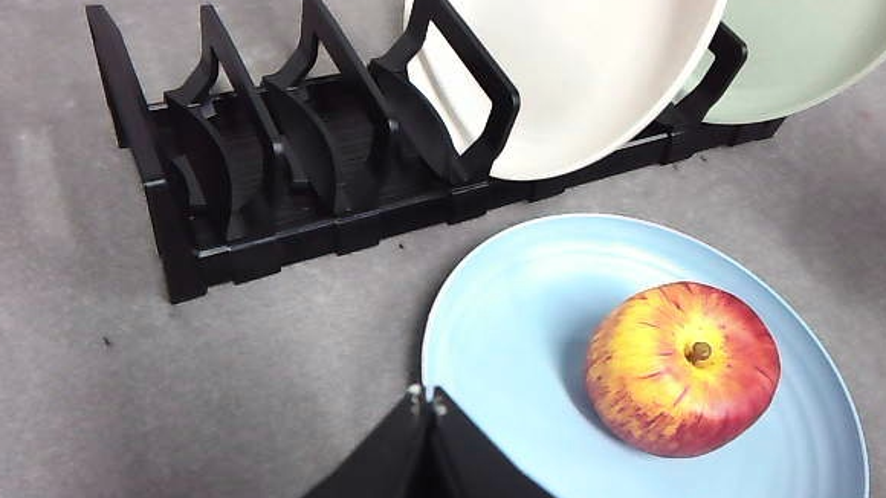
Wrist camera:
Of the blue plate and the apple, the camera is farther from the blue plate.
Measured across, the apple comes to 8 cm.
